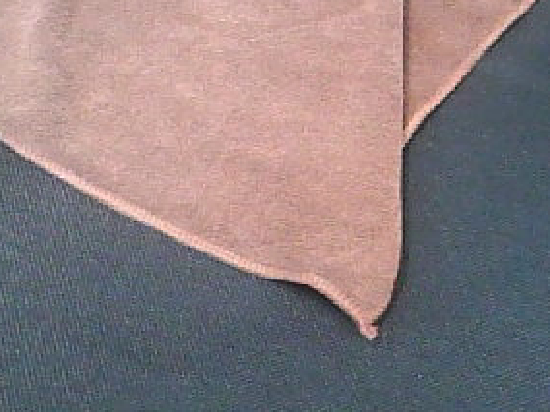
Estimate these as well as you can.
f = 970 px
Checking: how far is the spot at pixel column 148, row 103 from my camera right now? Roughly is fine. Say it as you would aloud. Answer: eighteen inches
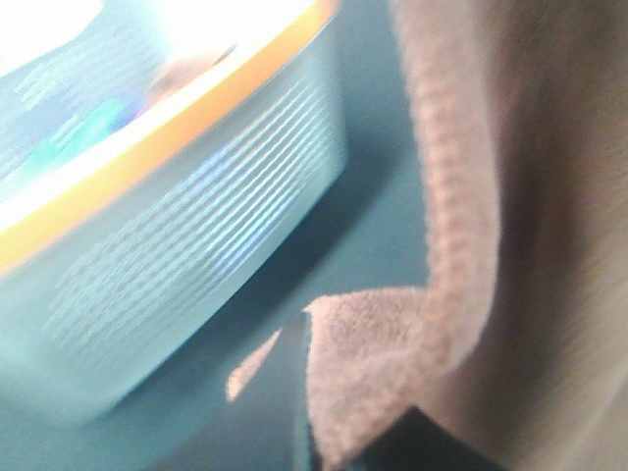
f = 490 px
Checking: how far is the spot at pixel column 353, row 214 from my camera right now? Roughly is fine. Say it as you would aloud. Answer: eighteen inches
